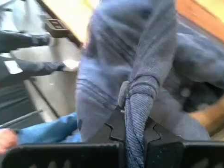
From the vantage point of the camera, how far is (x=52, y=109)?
2.10 m

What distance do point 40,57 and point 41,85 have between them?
38.4cm

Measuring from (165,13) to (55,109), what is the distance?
2.14 m

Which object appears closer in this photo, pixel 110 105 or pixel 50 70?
pixel 110 105

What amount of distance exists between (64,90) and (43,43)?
579mm

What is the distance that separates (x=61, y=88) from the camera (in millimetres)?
1865

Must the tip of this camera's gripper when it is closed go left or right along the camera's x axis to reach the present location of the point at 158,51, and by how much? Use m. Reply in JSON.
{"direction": "right", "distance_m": 0.020}

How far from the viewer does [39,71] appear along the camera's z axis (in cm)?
130.4

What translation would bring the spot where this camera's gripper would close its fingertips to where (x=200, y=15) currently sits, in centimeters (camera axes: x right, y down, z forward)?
(14.4, -13.8, 15.2)

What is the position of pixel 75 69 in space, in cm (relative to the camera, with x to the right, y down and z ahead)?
(-39.2, -15.2, 162.5)

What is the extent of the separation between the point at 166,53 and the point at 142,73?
0.03m

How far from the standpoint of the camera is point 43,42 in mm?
1581

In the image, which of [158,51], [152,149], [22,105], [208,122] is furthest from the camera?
[22,105]

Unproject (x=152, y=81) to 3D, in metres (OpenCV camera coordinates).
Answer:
(0.024, -0.001, 0.091)

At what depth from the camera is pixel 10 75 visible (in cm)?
99.5

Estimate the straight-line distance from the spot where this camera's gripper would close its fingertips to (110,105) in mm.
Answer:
27

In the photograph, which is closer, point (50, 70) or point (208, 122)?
point (208, 122)

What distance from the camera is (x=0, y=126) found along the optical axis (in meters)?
1.78

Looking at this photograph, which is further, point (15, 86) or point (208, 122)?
point (15, 86)

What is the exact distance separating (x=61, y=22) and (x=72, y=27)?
34 mm

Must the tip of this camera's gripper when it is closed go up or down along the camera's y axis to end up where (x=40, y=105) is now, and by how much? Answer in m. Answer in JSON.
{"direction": "down", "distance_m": 0.299}

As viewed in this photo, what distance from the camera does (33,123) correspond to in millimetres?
2087

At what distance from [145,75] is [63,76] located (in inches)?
70.73

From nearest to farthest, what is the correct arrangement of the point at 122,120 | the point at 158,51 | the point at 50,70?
the point at 122,120
the point at 158,51
the point at 50,70

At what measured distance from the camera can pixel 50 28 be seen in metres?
0.39

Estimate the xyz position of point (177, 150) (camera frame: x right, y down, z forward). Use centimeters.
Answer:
(1.7, 1.7, 3.8)

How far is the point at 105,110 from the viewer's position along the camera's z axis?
0.13 m
